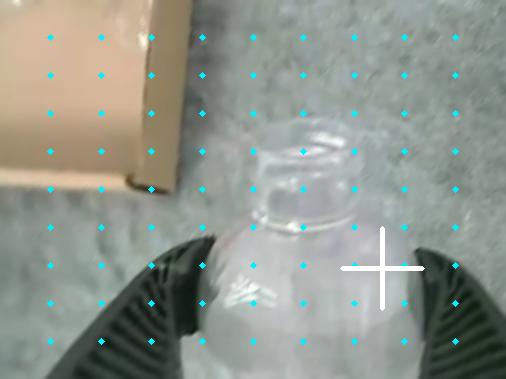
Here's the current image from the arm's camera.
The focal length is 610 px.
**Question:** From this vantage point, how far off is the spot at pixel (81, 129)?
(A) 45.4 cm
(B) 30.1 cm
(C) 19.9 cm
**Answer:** (B)

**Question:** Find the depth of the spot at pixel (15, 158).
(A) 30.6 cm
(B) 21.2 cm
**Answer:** (A)

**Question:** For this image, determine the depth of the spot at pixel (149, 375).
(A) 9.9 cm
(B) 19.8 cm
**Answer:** (A)

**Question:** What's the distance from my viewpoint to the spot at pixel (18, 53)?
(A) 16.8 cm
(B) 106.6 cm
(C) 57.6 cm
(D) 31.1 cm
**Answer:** (D)

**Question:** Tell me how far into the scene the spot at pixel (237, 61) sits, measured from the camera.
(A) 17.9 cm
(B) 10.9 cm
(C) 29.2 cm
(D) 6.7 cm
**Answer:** (C)

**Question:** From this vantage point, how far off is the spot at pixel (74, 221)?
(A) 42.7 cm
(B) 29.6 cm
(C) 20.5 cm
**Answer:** (B)

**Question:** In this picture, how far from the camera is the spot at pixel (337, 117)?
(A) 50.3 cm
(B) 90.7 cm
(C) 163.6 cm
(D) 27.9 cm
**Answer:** (D)

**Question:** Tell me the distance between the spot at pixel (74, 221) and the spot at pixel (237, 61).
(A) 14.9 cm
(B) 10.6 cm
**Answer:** (B)

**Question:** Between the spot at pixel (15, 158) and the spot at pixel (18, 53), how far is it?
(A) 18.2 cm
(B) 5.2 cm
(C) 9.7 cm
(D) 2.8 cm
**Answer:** (B)

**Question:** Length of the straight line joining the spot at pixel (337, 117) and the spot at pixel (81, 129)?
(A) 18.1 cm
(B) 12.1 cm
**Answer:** (B)

